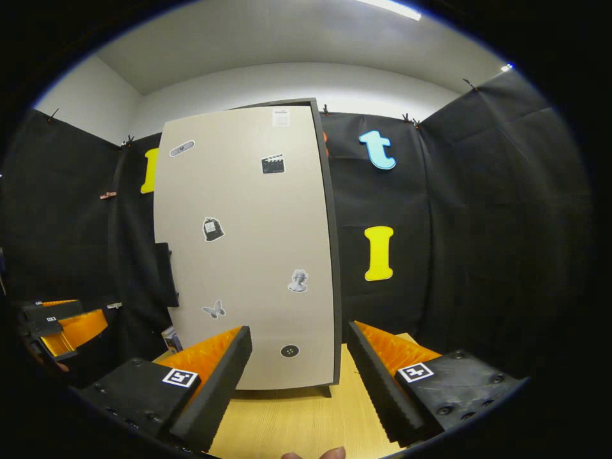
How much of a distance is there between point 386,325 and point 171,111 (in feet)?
6.278

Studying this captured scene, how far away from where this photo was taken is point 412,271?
974 mm

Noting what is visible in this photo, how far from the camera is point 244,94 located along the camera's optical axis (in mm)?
989

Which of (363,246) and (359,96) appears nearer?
(363,246)

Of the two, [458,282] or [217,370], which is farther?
[458,282]

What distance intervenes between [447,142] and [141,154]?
158.2 cm

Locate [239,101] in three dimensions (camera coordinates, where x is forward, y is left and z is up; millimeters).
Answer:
(979, 390, 902)

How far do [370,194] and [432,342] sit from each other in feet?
3.321

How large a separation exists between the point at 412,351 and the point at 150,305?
1.136 m

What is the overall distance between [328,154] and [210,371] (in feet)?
3.346

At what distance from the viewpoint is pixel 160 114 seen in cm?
82.5

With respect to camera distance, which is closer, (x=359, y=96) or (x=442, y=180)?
(x=442, y=180)

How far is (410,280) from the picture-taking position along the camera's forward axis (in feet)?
3.202

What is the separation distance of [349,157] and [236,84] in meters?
0.947

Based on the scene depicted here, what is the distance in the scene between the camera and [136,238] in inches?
29.66

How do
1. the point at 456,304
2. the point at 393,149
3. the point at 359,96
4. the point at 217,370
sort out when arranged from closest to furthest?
the point at 217,370 < the point at 456,304 < the point at 393,149 < the point at 359,96

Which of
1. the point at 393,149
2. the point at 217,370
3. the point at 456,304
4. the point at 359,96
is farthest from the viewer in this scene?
the point at 359,96

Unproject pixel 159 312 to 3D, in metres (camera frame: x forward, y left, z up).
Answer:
(0.766, 0.737, -0.476)

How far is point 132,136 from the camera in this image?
754 mm

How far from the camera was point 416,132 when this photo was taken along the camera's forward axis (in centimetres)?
95.8

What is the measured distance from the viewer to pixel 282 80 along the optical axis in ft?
3.503

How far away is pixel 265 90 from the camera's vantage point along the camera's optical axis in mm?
1030

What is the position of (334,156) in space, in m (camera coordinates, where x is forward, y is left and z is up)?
(0.947, -0.144, 0.407)
